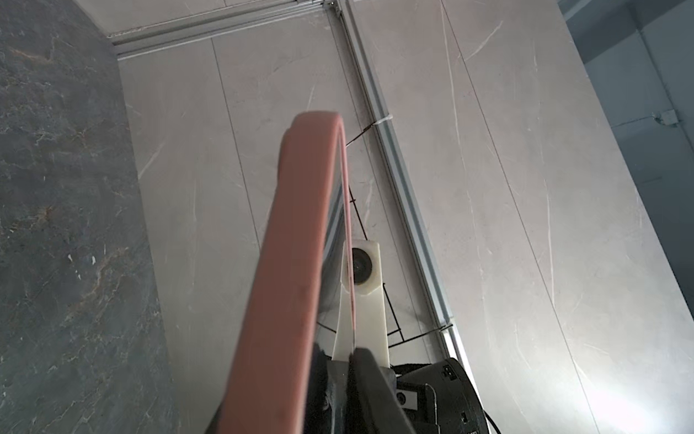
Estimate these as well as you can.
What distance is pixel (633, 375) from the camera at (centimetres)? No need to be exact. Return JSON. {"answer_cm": 77}
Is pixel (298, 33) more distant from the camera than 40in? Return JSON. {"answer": false}
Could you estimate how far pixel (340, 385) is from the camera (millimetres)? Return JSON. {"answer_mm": 85}
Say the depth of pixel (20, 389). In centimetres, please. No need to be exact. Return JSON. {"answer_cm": 30}
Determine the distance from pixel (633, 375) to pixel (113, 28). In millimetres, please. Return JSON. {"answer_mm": 1140}
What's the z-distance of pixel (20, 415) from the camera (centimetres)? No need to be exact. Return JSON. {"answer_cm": 29}
